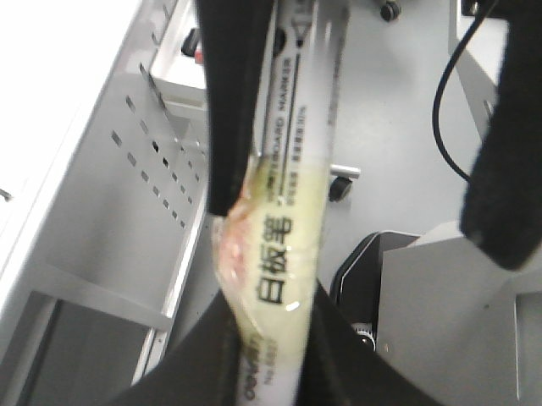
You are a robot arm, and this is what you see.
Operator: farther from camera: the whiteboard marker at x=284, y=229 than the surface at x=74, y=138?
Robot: No.
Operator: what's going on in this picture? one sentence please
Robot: a close, blurry whiteboard marker sits between dark gripper fingers, with a pale grey surface and a slotted light-coloured panel behind it.
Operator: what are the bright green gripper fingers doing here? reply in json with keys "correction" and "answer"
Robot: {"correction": "the gripper fingers are black, not bright green", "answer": "they're around a whiteboard marker"}
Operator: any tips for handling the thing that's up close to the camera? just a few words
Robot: hold it gently but firmly, keep it capped
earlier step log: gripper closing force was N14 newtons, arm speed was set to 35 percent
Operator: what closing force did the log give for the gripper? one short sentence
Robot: the closing force was N14 newtons.
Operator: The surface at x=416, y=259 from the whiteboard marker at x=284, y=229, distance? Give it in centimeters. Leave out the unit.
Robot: 70.4
